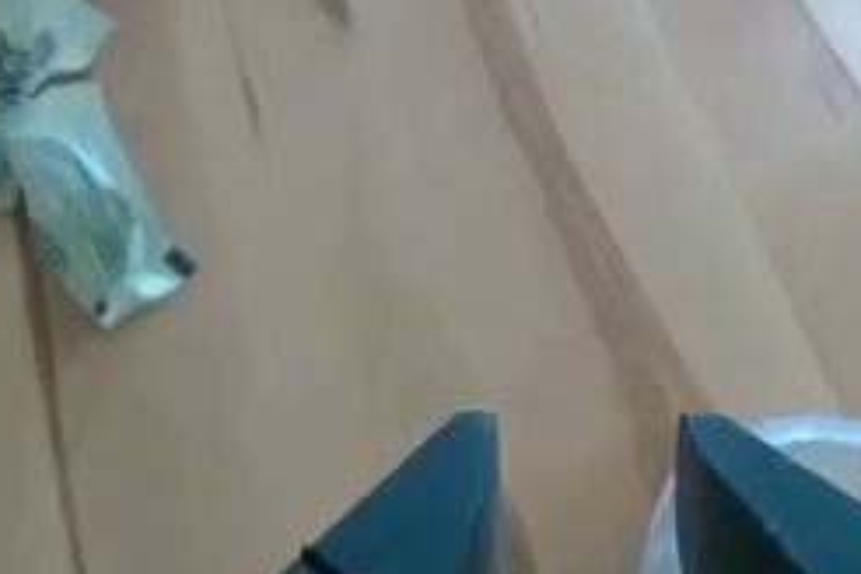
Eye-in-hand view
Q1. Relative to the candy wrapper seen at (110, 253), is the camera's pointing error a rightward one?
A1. Yes.

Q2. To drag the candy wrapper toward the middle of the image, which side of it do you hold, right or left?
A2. Right.

